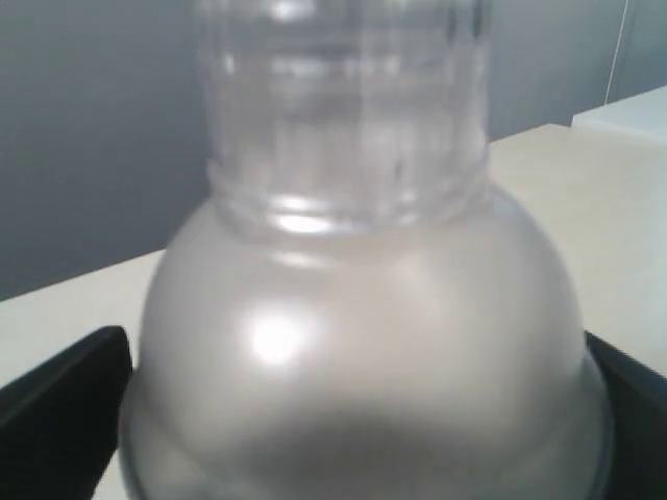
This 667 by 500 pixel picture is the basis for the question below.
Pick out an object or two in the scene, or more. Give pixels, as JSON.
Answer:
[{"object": "cap", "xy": [344, 63]}]

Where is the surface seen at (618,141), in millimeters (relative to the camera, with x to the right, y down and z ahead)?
(393, -118, 711)

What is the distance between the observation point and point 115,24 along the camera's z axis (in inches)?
27.08

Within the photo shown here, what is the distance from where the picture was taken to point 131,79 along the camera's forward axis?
72.5 centimetres

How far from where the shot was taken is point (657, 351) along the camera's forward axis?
347mm

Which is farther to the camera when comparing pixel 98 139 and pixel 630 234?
pixel 98 139

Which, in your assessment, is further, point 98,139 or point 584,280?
point 98,139

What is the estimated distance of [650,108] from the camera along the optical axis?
0.782m

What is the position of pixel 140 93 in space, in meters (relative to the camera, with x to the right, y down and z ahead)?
(-0.273, -0.191, 0.737)

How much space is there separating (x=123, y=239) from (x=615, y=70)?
1394mm

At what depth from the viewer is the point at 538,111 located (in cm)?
133.6

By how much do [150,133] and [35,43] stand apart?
0.180m

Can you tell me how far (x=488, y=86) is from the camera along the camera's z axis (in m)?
1.174

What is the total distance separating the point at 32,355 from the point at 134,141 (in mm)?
436

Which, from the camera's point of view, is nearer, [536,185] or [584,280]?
[584,280]

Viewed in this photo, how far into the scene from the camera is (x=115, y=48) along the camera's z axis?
0.699 m

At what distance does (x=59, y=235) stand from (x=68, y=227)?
0.016 meters

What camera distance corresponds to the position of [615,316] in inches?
15.06
